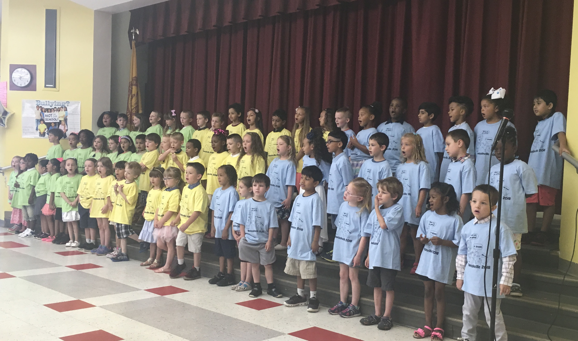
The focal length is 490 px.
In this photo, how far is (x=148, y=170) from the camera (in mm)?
5711

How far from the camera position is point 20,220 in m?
7.12

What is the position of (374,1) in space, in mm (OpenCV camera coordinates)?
(958, -1889, 5520)

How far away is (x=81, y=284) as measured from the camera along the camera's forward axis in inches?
166

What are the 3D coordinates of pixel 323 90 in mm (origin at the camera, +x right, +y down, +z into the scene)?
(414, -954, 5891)

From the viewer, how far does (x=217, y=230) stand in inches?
175

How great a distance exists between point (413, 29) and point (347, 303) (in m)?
3.01

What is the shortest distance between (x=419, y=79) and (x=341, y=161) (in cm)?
154

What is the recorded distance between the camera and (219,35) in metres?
7.28

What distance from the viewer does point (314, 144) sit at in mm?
4293

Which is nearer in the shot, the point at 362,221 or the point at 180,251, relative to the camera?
the point at 362,221

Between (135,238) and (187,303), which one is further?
(135,238)

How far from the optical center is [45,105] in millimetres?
7555

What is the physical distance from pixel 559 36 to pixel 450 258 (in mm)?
2434

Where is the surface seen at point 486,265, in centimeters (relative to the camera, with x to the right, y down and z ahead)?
(112, 54, 281)

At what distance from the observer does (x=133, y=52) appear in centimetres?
795

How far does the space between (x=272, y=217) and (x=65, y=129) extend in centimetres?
490

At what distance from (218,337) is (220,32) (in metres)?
5.24

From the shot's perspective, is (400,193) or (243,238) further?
(243,238)

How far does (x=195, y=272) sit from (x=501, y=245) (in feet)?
9.28

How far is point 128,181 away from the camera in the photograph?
538 centimetres

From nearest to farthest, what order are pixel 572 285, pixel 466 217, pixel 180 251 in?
1. pixel 572 285
2. pixel 466 217
3. pixel 180 251

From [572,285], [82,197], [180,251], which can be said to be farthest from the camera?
[82,197]
